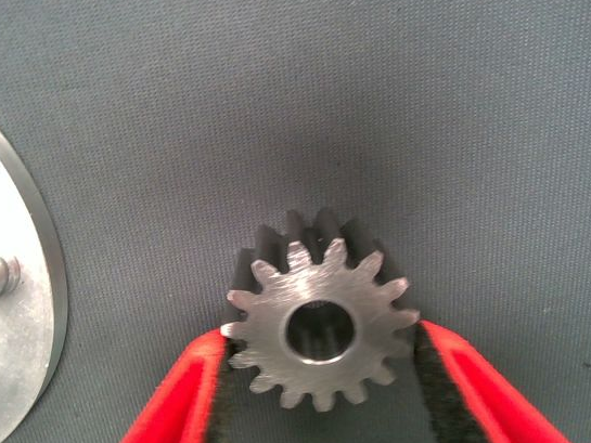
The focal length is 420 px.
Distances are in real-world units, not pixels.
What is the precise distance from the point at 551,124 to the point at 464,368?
2.51 inches

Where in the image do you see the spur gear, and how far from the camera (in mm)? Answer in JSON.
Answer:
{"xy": [320, 330], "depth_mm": 93}

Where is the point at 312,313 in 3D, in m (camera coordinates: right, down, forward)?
(0.004, 0.021, 0.096)

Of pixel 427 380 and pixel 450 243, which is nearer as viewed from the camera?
pixel 427 380

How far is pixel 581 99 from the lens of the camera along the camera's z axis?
9.9 cm

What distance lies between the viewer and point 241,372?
0.382 feet

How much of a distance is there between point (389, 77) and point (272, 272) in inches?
2.05

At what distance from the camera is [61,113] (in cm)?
9.5

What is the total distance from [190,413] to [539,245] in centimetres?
9.5

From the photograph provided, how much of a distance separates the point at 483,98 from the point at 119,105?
0.275 feet

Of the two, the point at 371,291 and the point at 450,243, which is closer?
the point at 371,291

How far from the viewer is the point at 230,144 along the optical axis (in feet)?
0.32

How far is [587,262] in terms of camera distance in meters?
0.11

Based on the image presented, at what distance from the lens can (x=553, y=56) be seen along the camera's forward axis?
0.10 meters

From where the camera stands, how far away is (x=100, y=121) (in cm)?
9.6

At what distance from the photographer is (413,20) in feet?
0.30

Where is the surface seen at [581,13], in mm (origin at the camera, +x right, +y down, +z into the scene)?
(63, -46, 94)

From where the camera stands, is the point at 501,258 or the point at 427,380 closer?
the point at 427,380
